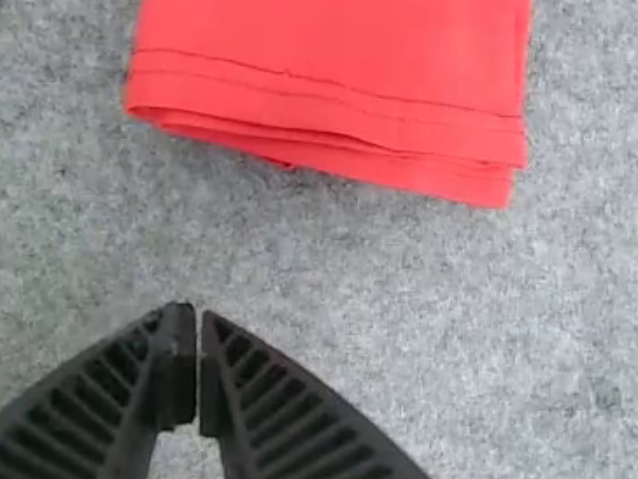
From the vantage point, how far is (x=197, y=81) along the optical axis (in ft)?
0.777

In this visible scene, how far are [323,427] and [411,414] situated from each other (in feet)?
0.689

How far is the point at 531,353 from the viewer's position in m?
0.331

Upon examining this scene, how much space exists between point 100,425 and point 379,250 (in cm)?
20.6

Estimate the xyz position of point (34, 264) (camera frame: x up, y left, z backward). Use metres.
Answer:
(-0.008, 0.092, -0.251)

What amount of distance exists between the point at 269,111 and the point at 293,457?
0.165 metres

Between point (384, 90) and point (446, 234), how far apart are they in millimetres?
71

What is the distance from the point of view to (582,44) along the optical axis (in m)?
0.337

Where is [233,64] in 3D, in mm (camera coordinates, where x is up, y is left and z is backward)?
(55, 26, -243)

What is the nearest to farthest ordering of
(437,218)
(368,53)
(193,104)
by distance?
(193,104)
(368,53)
(437,218)

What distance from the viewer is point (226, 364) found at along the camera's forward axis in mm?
121

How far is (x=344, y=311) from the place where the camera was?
297 mm

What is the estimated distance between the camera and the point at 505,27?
0.961 ft

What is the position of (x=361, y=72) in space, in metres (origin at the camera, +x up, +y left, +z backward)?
(0.056, -0.014, -0.265)

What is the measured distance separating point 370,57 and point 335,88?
0.059ft

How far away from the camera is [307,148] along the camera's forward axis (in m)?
0.261

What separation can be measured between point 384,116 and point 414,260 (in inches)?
2.57

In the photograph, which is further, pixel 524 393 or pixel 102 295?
pixel 524 393

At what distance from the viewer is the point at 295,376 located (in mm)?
114

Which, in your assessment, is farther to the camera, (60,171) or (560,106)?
(560,106)

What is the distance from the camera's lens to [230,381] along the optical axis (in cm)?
11.5

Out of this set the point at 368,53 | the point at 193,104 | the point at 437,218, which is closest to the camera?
the point at 193,104
